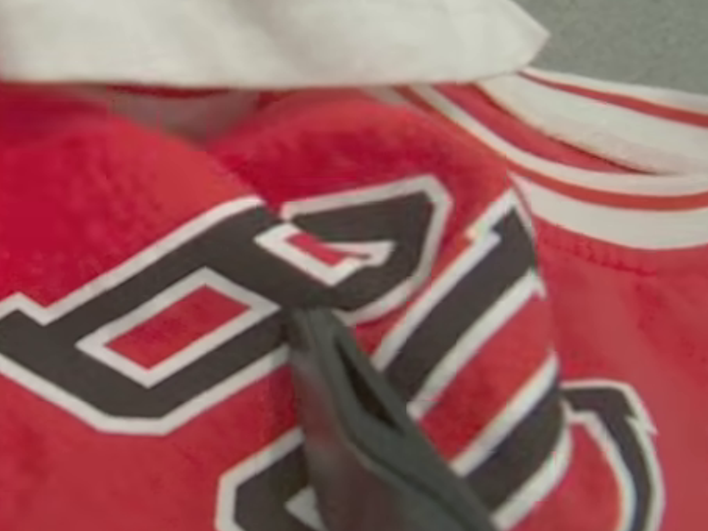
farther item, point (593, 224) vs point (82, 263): point (593, 224)
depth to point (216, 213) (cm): 10.7
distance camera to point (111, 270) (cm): 10.2
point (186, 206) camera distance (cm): 10.6
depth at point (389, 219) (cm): 11.7
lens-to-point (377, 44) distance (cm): 11.9
